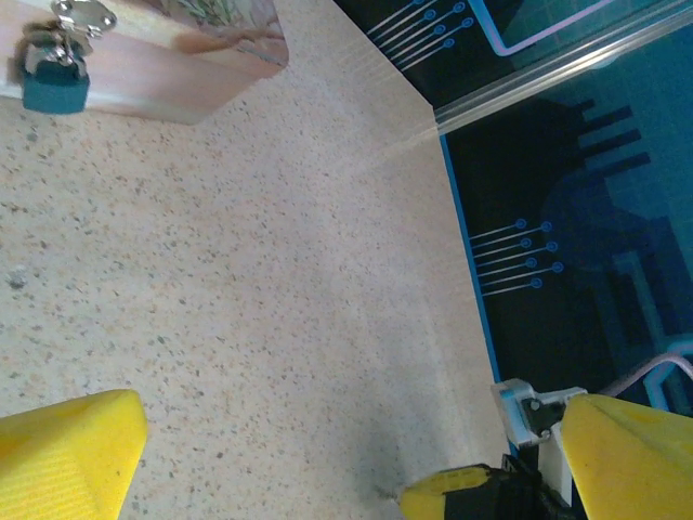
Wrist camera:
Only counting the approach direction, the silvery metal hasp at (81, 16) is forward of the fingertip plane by 10.6 cm.
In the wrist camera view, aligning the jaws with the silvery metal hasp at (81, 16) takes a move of 10.0 cm left and 8.2 cm up.
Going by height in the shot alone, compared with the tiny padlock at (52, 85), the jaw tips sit lower.
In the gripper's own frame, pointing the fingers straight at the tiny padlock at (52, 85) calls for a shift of 13.0 cm left and 5.8 cm up.
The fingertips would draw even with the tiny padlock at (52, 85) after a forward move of 12.3 cm.
